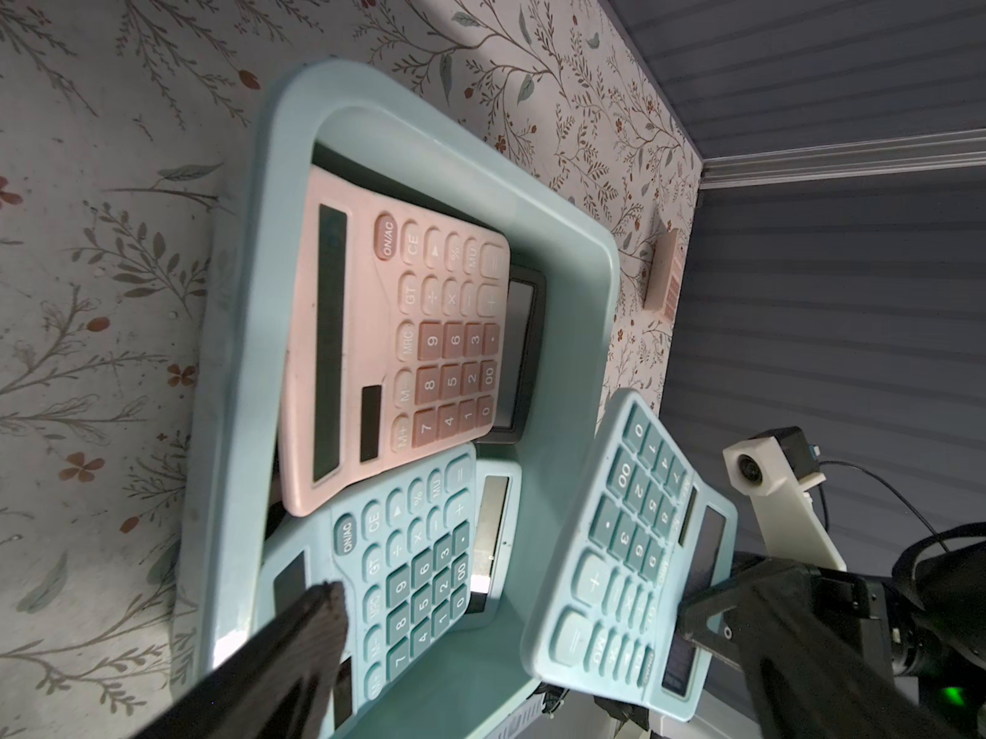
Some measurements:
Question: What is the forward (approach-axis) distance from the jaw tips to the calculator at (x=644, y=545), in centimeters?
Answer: 7.6 cm

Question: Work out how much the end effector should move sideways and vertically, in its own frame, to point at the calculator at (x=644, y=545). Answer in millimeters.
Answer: right by 51 mm, down by 69 mm

